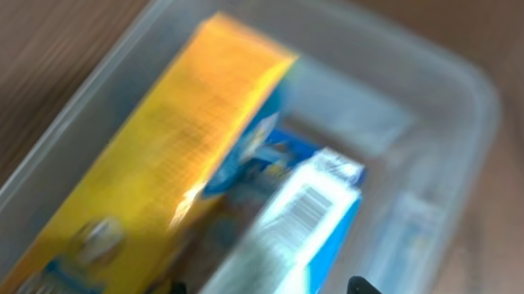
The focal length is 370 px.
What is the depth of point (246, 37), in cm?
14.9
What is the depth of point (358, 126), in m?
0.24
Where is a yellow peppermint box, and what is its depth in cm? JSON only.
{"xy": [101, 251], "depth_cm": 12.5}
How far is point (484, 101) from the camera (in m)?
0.24
